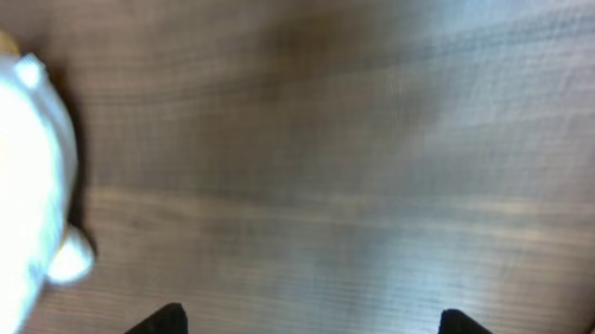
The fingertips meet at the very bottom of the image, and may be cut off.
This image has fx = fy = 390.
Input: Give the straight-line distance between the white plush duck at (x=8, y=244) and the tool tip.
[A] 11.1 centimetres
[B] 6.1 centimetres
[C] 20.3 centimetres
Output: A
